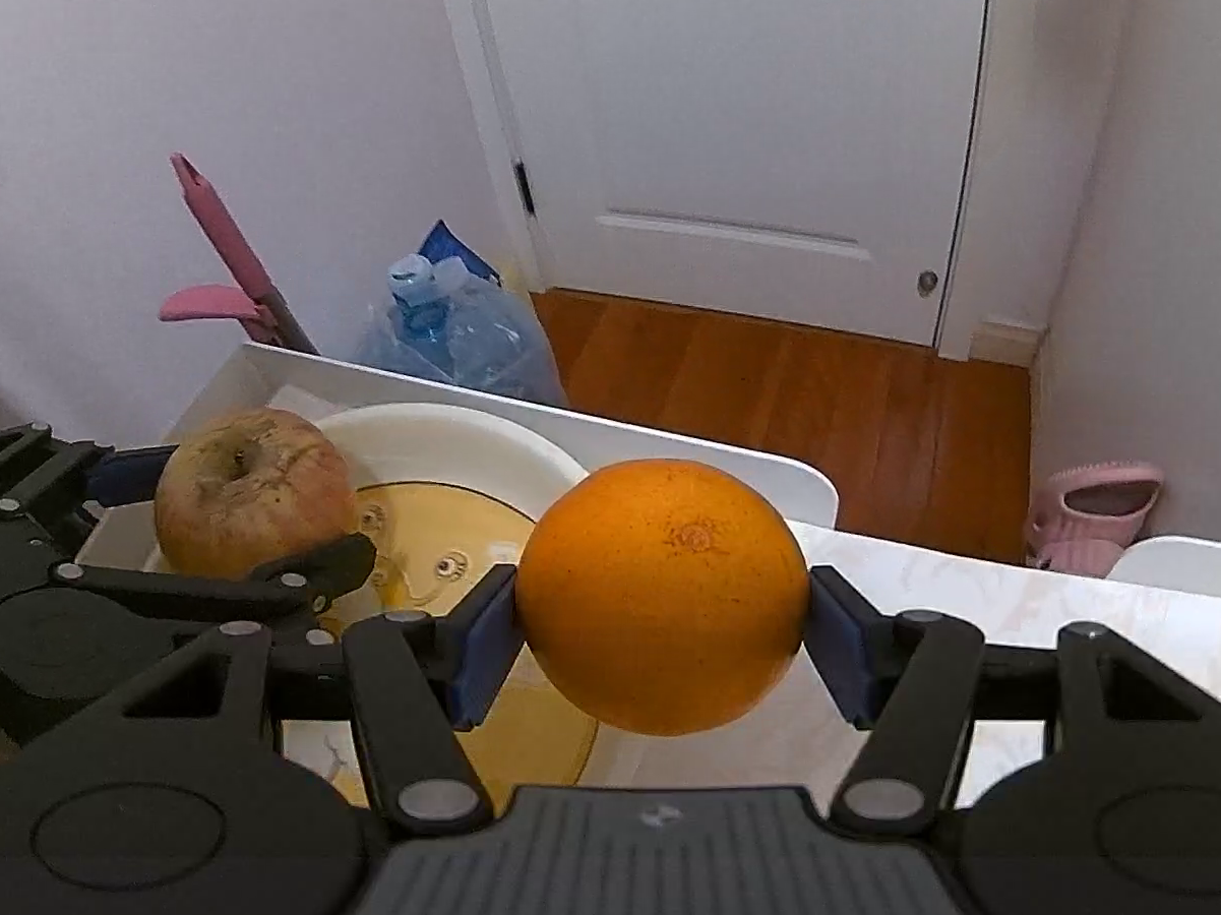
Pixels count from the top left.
Does the large orange at (661, 585) have a width below 10 cm?
A: No B: Yes
B
The large orange at (661, 585): which way does the reddish apple at (254, 488) have to move to get there, right or left?
A: left B: right
B
For the reddish apple at (254, 488) to reach the large orange at (661, 585), which depth direction relative to the camera is needed: farther or closer?
A: farther B: closer
B
